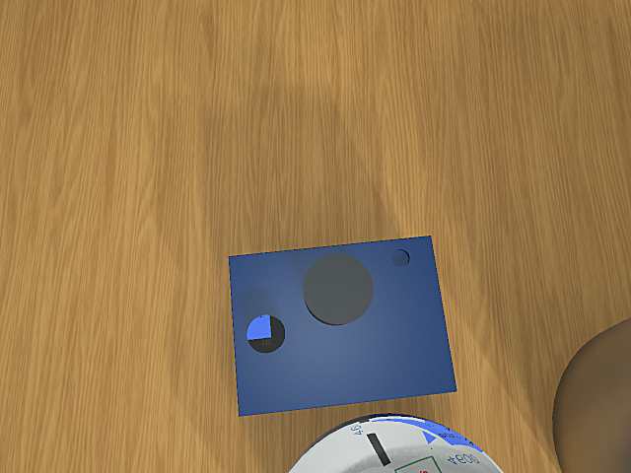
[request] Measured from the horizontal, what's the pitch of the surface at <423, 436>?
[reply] 51 degrees
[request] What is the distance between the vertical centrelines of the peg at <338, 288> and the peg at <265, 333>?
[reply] 44 millimetres
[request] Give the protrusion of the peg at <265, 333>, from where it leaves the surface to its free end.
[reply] 8 millimetres
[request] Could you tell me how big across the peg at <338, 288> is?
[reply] 36 millimetres
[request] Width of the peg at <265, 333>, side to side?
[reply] 20 millimetres
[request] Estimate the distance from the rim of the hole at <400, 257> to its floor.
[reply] 3 millimetres
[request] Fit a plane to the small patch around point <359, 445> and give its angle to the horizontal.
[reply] 39 degrees
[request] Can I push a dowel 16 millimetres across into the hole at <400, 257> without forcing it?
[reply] no
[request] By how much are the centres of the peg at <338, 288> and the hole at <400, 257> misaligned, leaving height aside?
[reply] 44 millimetres
